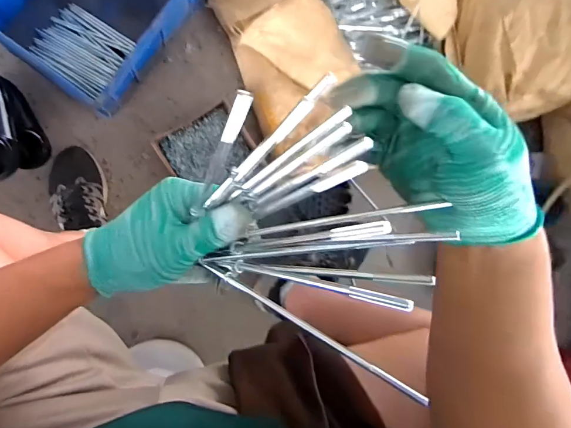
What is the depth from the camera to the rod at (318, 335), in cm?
25.5
